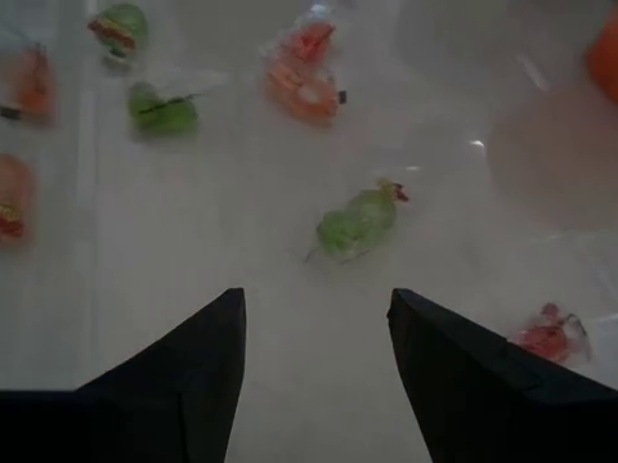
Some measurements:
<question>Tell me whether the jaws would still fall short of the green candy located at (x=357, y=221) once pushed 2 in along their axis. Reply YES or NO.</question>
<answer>YES</answer>
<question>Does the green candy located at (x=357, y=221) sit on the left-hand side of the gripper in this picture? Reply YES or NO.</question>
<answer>NO</answer>
